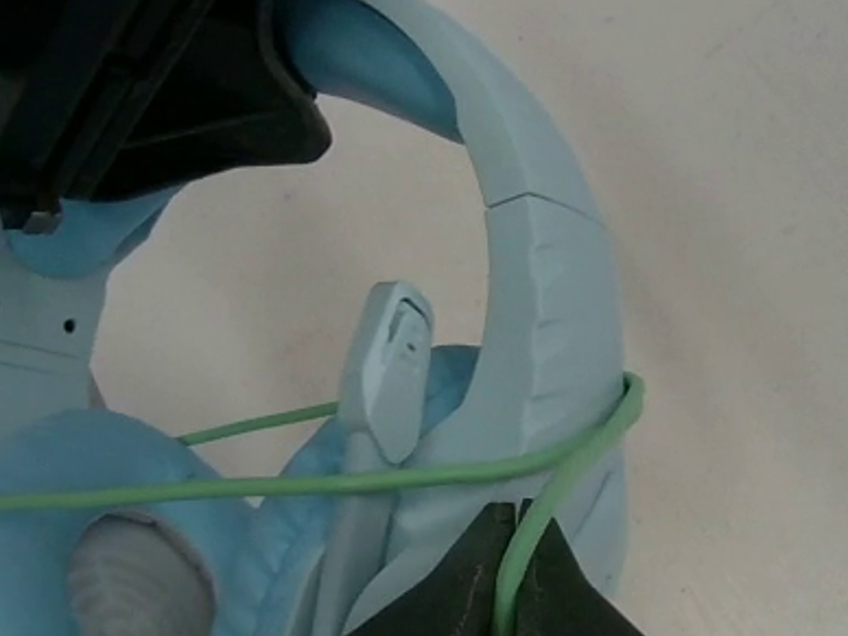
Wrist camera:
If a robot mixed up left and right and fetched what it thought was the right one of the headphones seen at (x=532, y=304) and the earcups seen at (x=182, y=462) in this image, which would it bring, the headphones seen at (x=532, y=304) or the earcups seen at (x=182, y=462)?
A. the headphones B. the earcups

B. the earcups

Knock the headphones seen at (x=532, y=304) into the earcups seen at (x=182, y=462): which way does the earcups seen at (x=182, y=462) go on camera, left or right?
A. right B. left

B. left

